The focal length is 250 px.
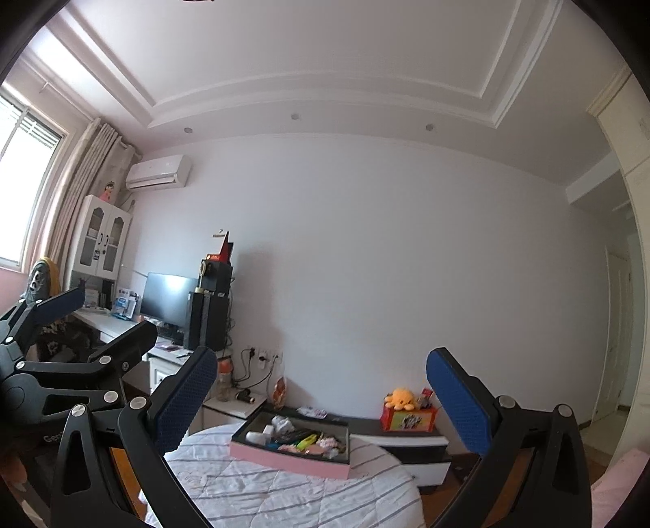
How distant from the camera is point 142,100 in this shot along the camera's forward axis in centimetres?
140.3

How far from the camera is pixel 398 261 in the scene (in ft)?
5.43

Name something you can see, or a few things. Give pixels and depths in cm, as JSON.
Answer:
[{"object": "tray", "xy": [291, 460], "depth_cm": 44.5}]

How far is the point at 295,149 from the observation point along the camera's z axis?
1.90m

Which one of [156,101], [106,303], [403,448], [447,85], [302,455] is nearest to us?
[302,455]

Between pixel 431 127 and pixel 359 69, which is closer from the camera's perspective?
pixel 359 69

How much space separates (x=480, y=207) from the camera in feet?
5.47

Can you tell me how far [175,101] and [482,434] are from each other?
2.57 m

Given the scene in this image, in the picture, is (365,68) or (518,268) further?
(518,268)

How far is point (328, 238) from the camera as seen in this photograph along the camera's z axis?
1729 mm

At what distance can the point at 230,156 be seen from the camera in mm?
1968

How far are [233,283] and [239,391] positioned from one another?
29.96 inches

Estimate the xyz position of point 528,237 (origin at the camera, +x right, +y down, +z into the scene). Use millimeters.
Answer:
(1790, -348, 1583)

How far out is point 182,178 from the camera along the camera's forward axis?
191.5cm

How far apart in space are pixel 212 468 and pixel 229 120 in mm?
2320

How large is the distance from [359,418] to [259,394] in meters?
0.70

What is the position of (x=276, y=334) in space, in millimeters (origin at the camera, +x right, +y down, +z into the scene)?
(-293, 378, 1640)

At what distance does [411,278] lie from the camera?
5.333 feet
